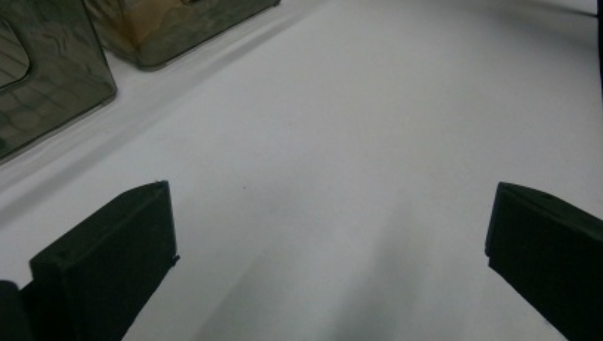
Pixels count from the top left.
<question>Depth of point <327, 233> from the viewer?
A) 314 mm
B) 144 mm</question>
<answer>B)</answer>
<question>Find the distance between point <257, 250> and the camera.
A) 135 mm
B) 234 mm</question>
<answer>A)</answer>
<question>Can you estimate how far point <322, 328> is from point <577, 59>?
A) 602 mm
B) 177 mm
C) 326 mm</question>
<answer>C)</answer>
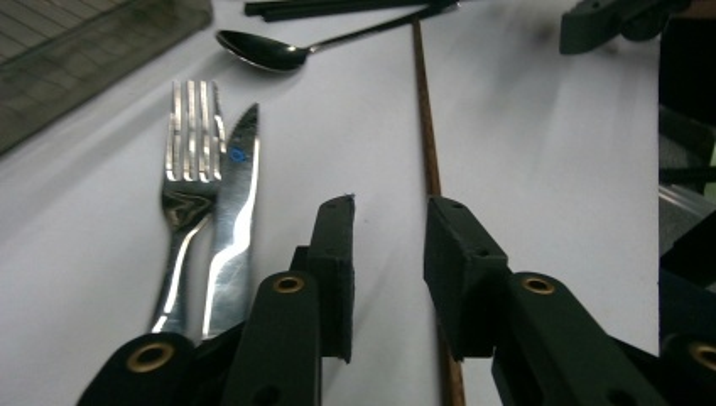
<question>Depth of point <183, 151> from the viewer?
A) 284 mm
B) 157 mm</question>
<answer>B)</answer>
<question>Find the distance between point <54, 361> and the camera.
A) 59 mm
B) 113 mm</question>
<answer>B)</answer>
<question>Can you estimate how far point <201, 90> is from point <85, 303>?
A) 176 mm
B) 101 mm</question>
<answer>B)</answer>
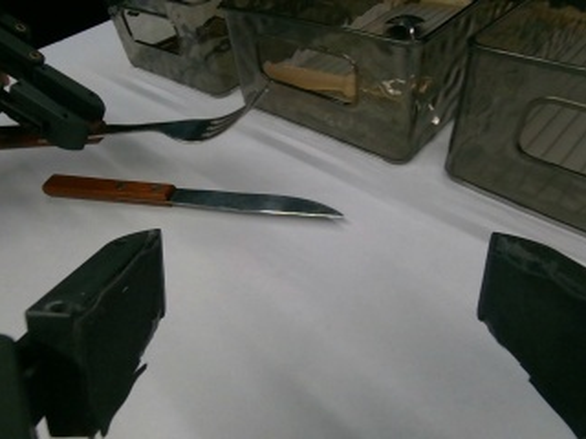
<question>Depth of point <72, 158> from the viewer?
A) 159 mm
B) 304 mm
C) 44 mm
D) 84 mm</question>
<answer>B)</answer>
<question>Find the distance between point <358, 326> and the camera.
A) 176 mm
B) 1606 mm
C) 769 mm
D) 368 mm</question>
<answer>A)</answer>
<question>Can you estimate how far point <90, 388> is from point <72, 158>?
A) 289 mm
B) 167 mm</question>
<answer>A)</answer>
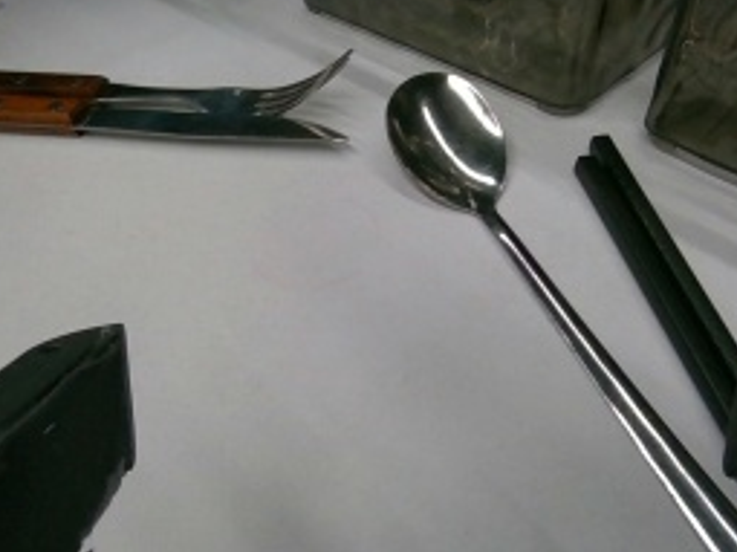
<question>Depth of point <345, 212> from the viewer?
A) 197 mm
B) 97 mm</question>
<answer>A)</answer>
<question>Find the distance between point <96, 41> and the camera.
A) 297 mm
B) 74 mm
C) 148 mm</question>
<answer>A)</answer>
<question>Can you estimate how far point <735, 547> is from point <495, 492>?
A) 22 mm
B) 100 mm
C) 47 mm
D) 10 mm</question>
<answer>C)</answer>
